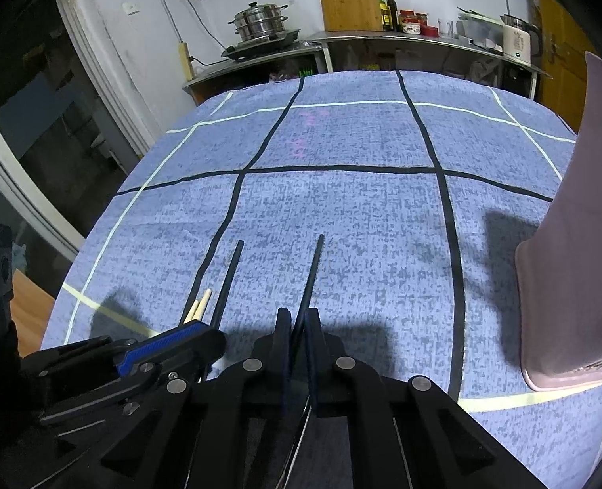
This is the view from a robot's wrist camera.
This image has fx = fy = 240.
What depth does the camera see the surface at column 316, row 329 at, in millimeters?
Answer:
The surface at column 316, row 329 sits about 97 millimeters away.
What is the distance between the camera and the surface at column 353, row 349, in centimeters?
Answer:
Estimated at 10.9 centimeters.
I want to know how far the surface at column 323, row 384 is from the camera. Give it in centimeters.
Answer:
7.0 centimeters, roughly.
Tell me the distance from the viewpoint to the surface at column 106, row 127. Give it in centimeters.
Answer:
The surface at column 106, row 127 sits about 117.8 centimeters away.
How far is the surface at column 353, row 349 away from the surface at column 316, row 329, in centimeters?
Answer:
It's about 2.7 centimeters.
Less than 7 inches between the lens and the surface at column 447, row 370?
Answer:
Yes
